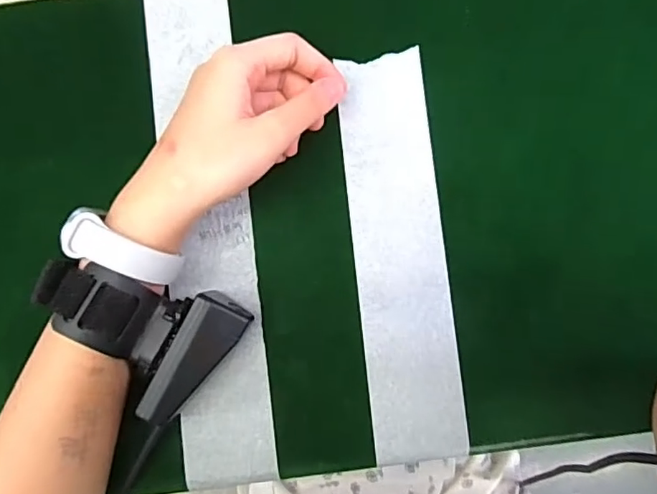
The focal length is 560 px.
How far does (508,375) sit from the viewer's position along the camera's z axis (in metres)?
0.309

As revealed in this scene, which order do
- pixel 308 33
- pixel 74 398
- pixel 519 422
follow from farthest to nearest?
pixel 308 33
pixel 519 422
pixel 74 398

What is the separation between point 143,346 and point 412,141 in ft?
0.614

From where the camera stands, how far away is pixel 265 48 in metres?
0.288

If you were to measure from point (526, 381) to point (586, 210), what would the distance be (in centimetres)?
10.3

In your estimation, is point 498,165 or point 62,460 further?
point 498,165

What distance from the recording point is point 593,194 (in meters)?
0.319

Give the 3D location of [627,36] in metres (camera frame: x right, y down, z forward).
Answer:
(0.176, -0.123, 0.326)

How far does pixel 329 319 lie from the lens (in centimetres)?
31.6

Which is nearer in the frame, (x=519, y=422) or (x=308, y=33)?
(x=519, y=422)

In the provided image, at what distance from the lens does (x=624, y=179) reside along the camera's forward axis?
320 mm

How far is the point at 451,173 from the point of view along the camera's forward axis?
322mm

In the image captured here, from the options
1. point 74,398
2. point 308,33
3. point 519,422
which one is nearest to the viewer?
point 74,398

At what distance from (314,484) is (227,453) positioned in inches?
6.28

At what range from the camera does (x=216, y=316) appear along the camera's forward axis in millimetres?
287

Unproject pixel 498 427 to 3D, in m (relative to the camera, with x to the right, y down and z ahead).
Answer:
(0.094, 0.100, 0.306)

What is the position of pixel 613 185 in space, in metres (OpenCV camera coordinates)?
(0.164, -0.035, 0.319)

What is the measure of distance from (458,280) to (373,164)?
0.083 meters

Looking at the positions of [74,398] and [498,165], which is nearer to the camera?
[74,398]

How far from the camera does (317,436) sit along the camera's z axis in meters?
0.309

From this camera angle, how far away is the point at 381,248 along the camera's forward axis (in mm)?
320

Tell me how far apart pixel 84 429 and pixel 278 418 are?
0.330ft

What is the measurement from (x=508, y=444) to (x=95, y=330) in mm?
223
